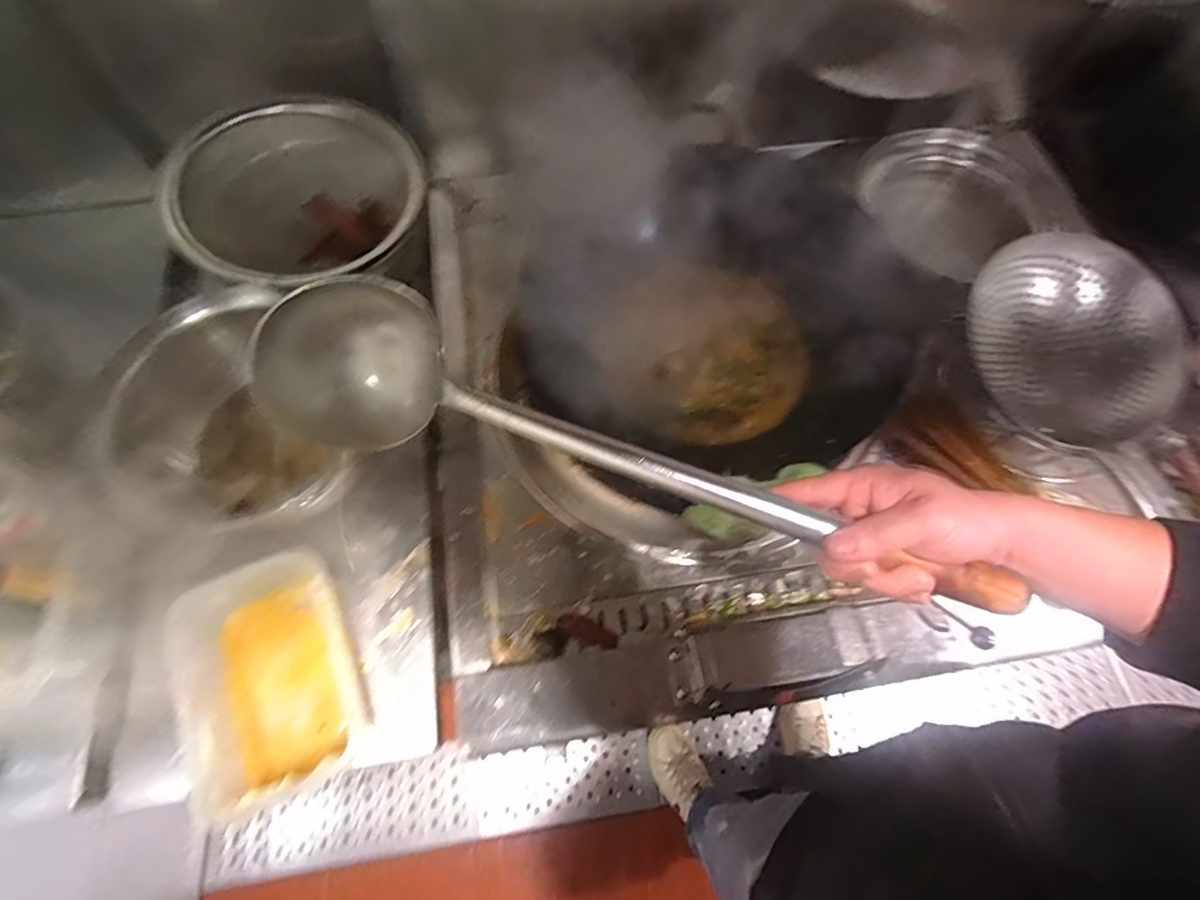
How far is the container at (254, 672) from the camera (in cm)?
52.5
